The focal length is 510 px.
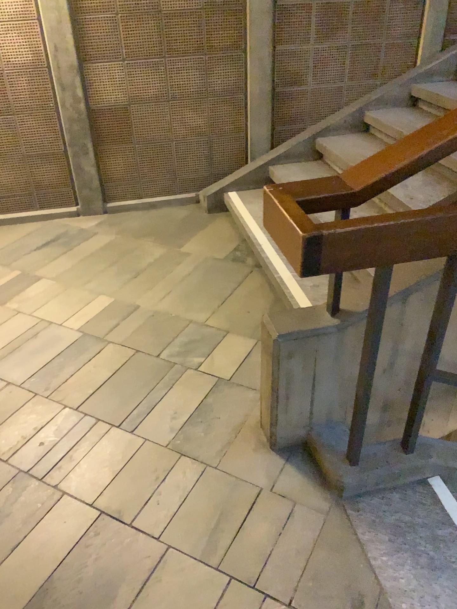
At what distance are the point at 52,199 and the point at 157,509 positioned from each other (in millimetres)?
2483

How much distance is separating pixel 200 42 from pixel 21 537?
2.85 m

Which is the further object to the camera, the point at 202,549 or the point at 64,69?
the point at 64,69

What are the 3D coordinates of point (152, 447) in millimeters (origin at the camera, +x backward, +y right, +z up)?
(-1812, -268, -533)

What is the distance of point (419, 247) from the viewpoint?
119 cm

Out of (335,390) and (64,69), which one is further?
(64,69)

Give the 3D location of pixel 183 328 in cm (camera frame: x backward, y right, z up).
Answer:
(-241, -21, -14)

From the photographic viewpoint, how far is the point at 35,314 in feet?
8.37

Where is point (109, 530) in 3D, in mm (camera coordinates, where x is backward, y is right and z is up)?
(-1540, -358, -706)

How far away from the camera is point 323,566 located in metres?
1.42

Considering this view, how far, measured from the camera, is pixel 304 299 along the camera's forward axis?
2.19m

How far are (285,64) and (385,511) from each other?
9.22 ft

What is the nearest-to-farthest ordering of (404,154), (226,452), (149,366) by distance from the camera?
1. (404,154)
2. (226,452)
3. (149,366)

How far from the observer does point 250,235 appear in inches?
116

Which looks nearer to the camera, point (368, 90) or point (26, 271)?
point (26, 271)

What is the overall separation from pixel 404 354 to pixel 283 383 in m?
0.41

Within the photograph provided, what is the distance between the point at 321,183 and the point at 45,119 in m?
2.43

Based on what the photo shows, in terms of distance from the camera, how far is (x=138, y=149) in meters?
3.40

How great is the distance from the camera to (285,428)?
1725 mm

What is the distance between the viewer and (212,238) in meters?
3.21

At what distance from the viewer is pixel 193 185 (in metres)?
3.62

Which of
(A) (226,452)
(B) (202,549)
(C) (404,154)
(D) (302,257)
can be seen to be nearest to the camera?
(D) (302,257)

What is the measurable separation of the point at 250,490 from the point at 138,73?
2.59 m
